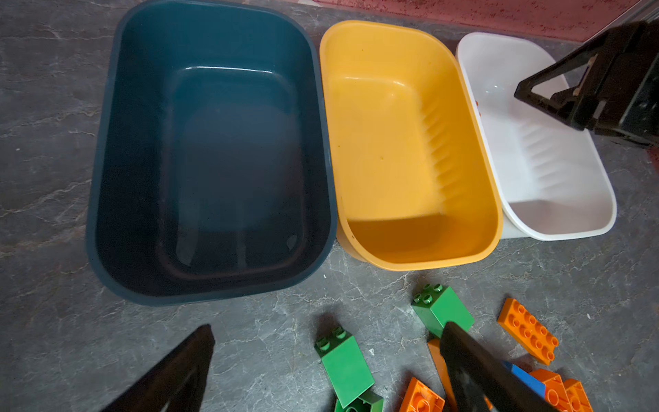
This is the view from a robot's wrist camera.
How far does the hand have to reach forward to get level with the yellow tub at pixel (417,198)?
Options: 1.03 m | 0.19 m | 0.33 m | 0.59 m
0.19 m
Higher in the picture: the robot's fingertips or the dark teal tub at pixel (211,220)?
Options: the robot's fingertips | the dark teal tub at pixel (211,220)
the dark teal tub at pixel (211,220)
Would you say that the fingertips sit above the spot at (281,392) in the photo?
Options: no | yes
yes
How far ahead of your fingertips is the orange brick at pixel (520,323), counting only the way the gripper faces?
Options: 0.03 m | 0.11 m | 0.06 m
0.11 m
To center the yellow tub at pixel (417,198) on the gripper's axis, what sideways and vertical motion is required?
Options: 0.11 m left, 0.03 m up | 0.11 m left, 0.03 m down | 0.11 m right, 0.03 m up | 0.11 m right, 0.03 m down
0.11 m right, 0.03 m down
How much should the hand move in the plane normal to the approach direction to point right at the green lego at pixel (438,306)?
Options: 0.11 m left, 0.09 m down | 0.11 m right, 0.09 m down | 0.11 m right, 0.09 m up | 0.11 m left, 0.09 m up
0.11 m right, 0.09 m down
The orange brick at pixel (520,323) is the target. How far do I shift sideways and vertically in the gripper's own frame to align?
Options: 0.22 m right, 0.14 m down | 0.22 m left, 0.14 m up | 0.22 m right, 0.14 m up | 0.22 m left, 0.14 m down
0.22 m right, 0.14 m down
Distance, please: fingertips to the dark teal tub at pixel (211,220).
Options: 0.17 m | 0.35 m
0.17 m
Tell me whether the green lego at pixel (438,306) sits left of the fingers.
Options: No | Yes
No
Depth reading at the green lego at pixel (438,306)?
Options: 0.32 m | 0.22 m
0.22 m
